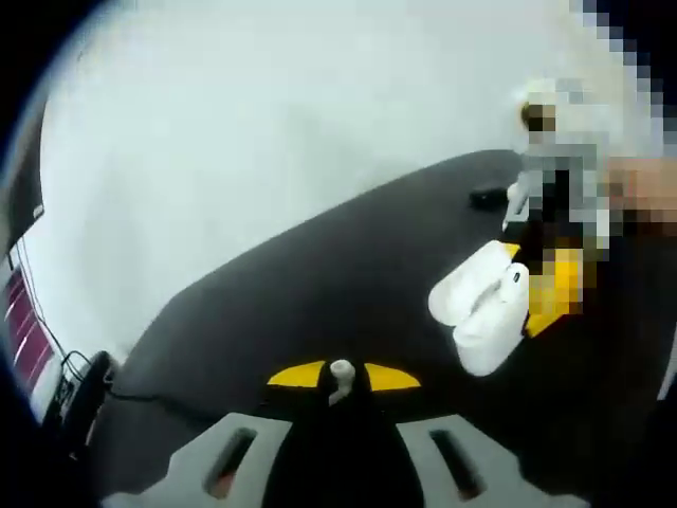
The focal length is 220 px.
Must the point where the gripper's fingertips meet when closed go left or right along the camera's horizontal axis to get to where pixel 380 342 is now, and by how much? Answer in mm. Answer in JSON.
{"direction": "right", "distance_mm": 26}

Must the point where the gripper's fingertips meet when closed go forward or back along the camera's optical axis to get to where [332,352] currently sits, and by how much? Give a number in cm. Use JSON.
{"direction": "forward", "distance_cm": 2.6}

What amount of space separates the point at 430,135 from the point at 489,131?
0.238 metres

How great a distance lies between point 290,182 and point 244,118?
24.0 centimetres

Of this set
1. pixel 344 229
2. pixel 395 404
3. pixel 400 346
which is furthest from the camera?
pixel 344 229

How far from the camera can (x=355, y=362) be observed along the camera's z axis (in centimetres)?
13.5

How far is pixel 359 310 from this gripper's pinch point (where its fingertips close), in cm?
6.0

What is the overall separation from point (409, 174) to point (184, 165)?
689 millimetres

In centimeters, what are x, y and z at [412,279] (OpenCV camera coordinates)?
(5.8, 1.7, 18.8)

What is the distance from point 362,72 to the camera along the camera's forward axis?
19.80 inches

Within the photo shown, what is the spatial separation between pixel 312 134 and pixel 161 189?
0.488 metres

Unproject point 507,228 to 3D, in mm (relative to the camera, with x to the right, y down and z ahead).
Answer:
(113, -23, 125)

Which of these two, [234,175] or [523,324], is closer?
[523,324]

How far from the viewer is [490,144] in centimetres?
60.9

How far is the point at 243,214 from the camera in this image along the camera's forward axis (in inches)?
22.94

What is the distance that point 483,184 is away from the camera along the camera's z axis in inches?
12.60

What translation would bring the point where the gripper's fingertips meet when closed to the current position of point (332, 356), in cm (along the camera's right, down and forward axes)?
(-0.6, 1.7, 2.4)

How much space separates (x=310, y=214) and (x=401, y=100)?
47.4 centimetres

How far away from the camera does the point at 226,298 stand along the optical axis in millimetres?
334

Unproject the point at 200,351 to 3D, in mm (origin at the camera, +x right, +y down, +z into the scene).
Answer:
(-177, 112, 216)

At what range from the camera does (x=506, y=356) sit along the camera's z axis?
8.4 cm

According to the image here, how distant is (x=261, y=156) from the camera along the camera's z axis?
0.539 meters

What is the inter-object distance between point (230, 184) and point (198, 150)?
0.151 meters

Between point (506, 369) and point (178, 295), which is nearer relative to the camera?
point (506, 369)

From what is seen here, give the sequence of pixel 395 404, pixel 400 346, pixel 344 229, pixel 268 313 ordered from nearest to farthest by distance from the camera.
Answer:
pixel 395 404, pixel 400 346, pixel 268 313, pixel 344 229

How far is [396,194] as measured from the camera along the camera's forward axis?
47.9 cm

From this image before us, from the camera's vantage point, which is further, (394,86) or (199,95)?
(394,86)
